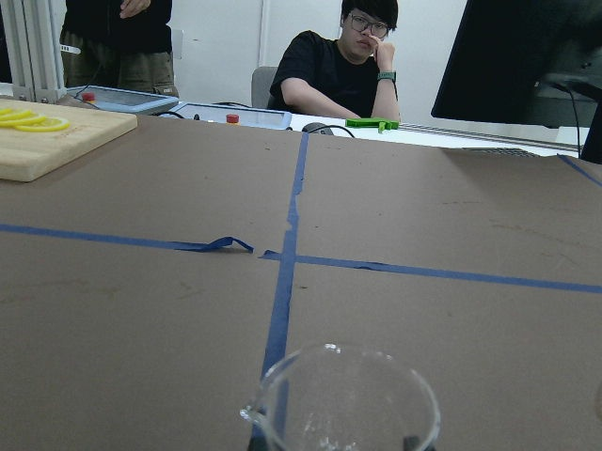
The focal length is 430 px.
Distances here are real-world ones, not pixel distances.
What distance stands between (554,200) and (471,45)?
299 mm

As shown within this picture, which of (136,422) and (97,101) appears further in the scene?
(97,101)

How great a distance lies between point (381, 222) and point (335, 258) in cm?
8.9

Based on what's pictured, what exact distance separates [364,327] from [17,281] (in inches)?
8.10

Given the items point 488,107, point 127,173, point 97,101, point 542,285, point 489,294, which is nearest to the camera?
point 489,294

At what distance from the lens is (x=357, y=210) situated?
1.351ft

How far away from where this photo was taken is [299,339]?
235 millimetres

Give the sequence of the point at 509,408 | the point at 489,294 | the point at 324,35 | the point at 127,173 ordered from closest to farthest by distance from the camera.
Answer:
1. the point at 509,408
2. the point at 489,294
3. the point at 127,173
4. the point at 324,35

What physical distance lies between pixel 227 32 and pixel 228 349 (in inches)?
96.38

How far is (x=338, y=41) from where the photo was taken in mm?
1537

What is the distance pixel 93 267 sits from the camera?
27.8cm

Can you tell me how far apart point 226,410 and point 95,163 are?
351mm

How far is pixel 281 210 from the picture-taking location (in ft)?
1.290

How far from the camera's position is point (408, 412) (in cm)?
19.4

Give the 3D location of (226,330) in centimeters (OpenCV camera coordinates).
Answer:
(-4.1, 5.8, 23.6)

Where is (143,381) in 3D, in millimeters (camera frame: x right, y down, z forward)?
(-72, 72, 198)

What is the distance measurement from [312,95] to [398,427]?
4.465 feet

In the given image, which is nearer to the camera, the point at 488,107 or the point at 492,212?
the point at 492,212

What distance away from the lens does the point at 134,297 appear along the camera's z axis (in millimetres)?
255

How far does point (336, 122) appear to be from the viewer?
50.26 inches

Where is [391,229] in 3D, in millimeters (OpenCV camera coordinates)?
(78, 5, 379)

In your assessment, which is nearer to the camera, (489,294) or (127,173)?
(489,294)

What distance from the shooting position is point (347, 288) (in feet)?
0.938
